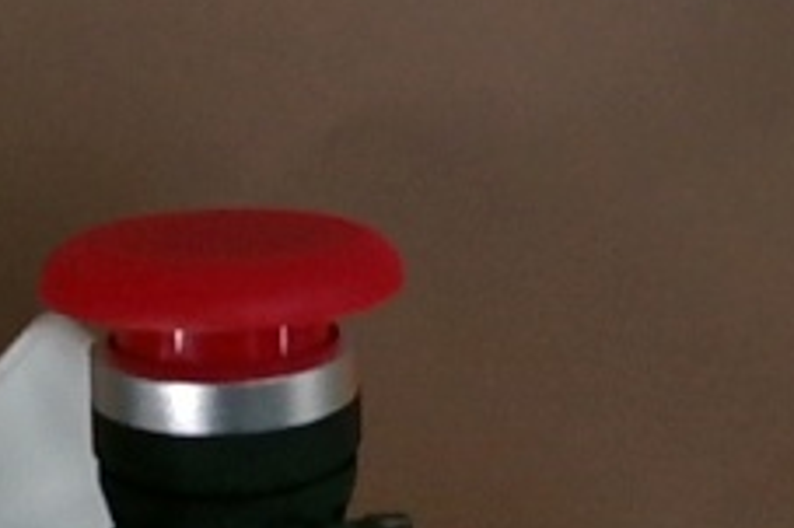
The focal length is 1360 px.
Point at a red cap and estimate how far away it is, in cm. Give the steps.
Location: (201, 295)
Edge pixels: (43, 295), (390, 295)
Apparent size = 390 - 43 = 347 px
True size ≈ 3.7 cm
Distance = focal length * true size / apparent size = 1360 * 3.7 / 347 = 14.5 cm
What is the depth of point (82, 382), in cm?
26.6
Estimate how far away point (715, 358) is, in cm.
43.3
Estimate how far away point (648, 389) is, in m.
0.433
